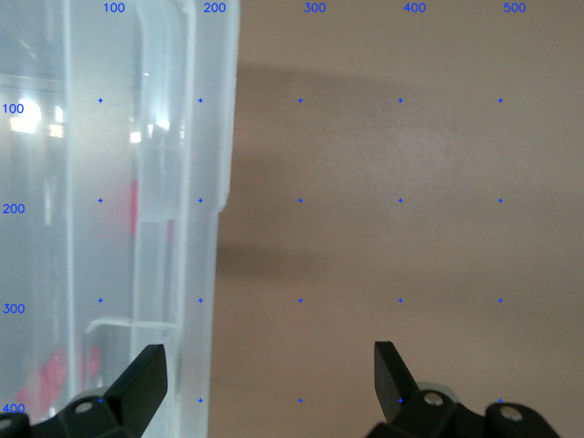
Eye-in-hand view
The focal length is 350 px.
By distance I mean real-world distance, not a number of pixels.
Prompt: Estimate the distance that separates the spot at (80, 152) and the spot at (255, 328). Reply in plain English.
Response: My estimate is 8.3 inches.

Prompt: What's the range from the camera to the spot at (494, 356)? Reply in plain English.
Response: Approximately 13.5 inches.

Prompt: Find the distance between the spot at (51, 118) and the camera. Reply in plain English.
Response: Roughly 10.5 inches.

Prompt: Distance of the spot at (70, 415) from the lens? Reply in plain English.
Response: Roughly 3.9 inches from the viewpoint.

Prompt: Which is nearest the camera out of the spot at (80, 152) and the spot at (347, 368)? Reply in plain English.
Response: That would be the spot at (80, 152).

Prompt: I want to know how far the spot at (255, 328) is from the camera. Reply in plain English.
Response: Close to 13.1 inches.

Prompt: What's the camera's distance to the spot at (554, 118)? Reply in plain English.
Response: The depth is 12.0 inches.

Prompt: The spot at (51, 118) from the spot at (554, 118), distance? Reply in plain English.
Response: 16.4 inches or so.

